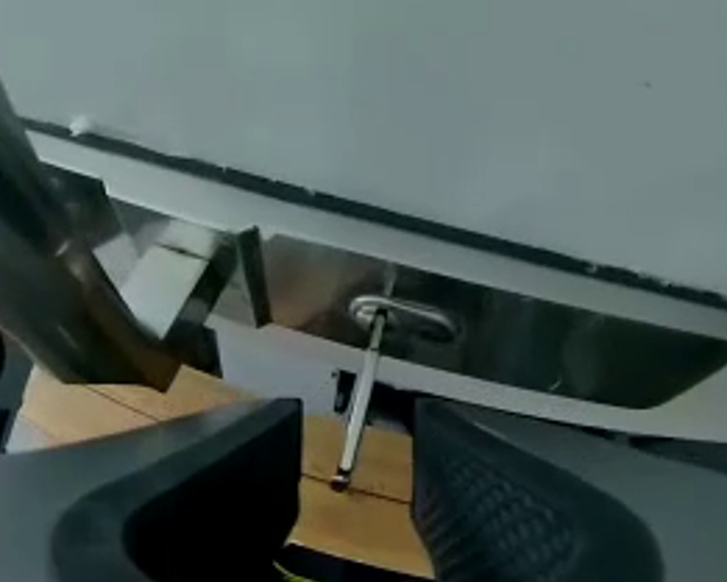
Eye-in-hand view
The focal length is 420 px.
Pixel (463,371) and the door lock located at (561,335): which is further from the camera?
pixel (463,371)
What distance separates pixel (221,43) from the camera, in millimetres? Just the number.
83
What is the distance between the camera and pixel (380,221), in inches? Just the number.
4.5
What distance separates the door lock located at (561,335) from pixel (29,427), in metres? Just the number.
0.633
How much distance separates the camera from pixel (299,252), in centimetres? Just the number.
12.4
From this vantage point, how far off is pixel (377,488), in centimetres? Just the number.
46.1
